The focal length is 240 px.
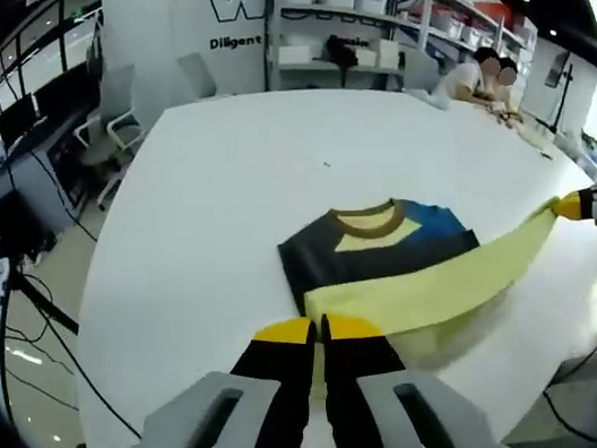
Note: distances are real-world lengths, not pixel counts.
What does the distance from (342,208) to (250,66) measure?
7.846 feet

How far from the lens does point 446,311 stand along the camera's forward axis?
137 mm

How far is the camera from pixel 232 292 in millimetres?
292

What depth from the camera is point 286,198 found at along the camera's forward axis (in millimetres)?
419

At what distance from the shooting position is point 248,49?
6.387 ft

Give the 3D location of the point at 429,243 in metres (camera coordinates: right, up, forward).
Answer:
(0.205, -0.034, 0.339)

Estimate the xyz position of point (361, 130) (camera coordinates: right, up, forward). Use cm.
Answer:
(17.7, 26.5, 63.1)

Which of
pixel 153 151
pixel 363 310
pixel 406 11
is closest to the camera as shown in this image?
pixel 363 310

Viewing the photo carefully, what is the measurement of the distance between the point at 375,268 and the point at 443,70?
3.590 meters

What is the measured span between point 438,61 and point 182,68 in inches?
129.84

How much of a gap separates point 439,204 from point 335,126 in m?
0.379

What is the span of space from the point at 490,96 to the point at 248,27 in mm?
2323

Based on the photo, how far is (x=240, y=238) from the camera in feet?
1.165

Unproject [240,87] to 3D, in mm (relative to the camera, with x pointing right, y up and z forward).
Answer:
(-640, 1423, 2196)

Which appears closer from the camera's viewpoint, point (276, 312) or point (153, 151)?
point (276, 312)

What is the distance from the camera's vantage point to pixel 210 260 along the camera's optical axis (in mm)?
324

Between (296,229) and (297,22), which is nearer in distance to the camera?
(296,229)

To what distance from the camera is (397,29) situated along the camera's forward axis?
2045mm

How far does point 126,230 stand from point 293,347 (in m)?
0.417

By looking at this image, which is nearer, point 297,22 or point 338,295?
point 338,295

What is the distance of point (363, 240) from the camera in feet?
1.147

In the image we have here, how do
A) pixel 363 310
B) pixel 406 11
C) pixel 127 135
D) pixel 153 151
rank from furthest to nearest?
pixel 406 11
pixel 127 135
pixel 153 151
pixel 363 310

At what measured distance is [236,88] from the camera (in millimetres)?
2192
